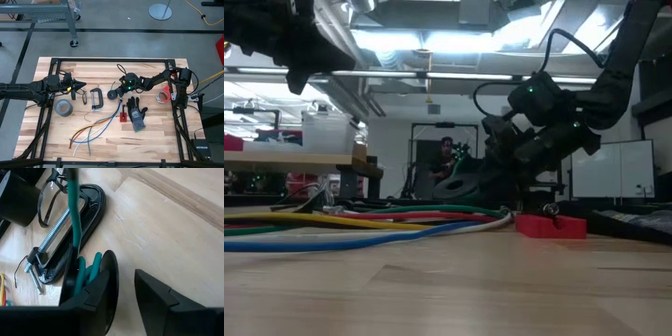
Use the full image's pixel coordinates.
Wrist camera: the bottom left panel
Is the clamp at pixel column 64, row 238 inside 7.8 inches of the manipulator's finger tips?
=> Yes.
